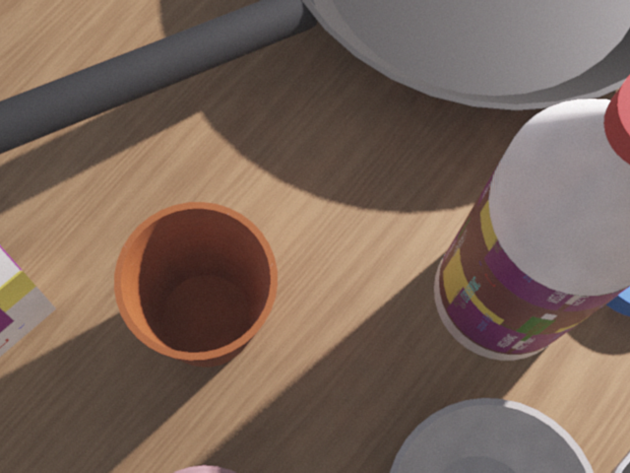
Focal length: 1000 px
Find the distance between the cup at x=196, y=282 and the camera.
A: 0.105 meters B: 0.048 meters C: 0.227 meters D: 0.493 meters
D: 0.493 meters
Length of the straight line joining the cup at x=196, y=282 and the bottle at x=576, y=213?
A: 0.379 meters B: 0.220 meters C: 0.655 meters
B: 0.220 meters
Of the surface at x=513, y=315 and the surface at x=414, y=238, which lies nearer to the camera?
A: the surface at x=414, y=238 B: the surface at x=513, y=315
B: the surface at x=513, y=315
